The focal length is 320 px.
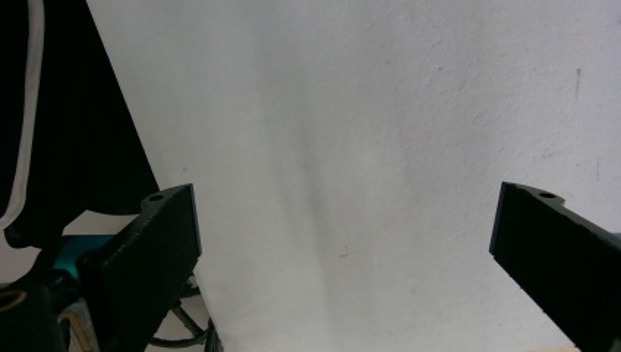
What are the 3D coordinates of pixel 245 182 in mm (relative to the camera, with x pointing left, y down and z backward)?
(38, 3, -190)

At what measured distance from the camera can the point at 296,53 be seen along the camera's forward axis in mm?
166

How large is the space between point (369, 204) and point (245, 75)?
0.102m

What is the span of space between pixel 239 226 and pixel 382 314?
114 millimetres

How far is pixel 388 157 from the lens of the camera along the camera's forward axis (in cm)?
18.1

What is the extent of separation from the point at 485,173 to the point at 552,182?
0.040 metres

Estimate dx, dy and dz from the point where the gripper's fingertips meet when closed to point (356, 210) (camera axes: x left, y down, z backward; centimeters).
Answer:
(-2.0, 1.2, -8.0)

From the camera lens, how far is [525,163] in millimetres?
179

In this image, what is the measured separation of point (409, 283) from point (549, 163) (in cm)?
10.8

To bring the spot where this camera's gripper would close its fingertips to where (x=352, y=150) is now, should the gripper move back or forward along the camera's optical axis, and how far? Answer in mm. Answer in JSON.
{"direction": "forward", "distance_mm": 68}

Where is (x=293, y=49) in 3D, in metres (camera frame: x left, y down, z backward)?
(0.008, -0.067, -0.166)

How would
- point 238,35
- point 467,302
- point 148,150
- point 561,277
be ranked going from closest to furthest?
point 561,277 → point 238,35 → point 148,150 → point 467,302

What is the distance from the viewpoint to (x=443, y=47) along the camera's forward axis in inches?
6.39

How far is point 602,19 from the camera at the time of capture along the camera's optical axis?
0.510 feet

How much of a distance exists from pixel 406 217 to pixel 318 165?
0.063 m

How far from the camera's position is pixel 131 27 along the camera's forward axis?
16.6 cm

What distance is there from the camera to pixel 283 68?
169 millimetres

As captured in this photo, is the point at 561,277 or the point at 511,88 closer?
the point at 561,277

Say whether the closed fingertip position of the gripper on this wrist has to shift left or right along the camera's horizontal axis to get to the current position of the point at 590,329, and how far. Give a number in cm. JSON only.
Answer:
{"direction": "right", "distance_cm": 5.0}

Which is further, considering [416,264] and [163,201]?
[416,264]

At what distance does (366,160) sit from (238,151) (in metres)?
0.074

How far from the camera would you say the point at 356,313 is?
216 millimetres

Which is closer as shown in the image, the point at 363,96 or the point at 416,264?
the point at 363,96

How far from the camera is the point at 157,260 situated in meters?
0.075

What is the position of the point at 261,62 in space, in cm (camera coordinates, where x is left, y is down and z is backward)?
(2.5, -6.1, -16.8)

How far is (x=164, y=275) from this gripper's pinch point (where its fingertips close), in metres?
0.058

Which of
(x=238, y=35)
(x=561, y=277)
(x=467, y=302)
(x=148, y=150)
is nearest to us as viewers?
(x=561, y=277)
